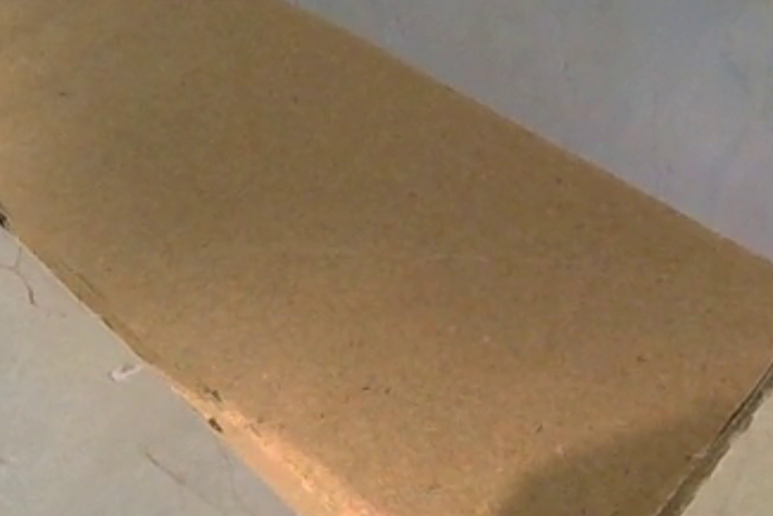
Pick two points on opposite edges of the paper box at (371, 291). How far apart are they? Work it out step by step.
Real span: about 5.2 cm
Endpoints: (227, 437), (528, 133)
Span in the image = sqrt((528 - 227)^2 + (437 - 133)^2) = 428 px
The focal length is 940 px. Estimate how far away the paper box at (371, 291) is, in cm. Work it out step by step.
Depth = focal length * real span / span in the image = 940 * 5.2 / 428 = 11.4 cm
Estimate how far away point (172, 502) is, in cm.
28.8
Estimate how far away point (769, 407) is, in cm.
10.1
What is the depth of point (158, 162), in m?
0.130
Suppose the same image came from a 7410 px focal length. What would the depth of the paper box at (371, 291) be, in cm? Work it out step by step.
Depth = focal length * real span / span in the image = 7410 * 5.2 / 428 = 90.0 cm
